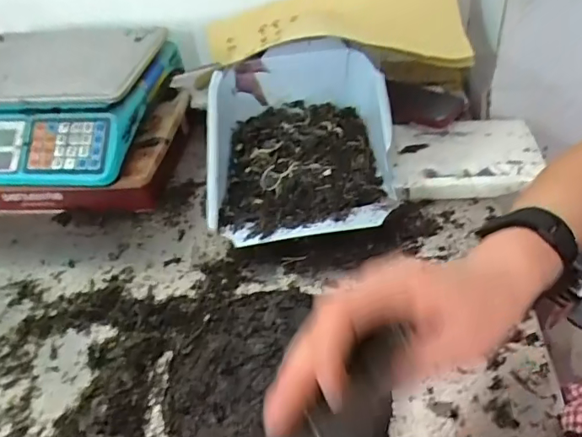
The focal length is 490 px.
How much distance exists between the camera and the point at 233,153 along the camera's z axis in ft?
2.229

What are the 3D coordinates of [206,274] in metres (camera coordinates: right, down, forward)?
(-0.107, 0.071, 0.624)

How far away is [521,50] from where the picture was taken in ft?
2.340

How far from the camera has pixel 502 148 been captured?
0.696 m

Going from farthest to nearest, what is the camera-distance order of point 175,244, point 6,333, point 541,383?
1. point 175,244
2. point 6,333
3. point 541,383

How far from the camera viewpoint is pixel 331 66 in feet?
2.256

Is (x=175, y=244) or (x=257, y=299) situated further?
(x=175, y=244)

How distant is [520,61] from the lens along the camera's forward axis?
0.722 meters

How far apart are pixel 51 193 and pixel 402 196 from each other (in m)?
0.498

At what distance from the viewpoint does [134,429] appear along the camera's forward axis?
0.477 m

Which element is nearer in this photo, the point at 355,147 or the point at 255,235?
the point at 255,235

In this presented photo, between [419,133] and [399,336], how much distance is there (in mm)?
543

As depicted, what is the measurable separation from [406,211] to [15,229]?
559mm

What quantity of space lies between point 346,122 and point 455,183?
171 millimetres

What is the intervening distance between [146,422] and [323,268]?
263mm

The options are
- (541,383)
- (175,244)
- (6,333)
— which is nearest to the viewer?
(541,383)

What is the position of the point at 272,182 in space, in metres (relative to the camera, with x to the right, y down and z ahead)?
(-0.025, -0.047, 0.641)

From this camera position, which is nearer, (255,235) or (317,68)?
(255,235)

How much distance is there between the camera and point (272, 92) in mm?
702

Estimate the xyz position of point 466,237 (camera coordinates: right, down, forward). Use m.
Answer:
(0.221, 0.024, 0.621)

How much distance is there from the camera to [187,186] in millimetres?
751

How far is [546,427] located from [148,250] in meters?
0.495

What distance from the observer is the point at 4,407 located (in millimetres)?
513
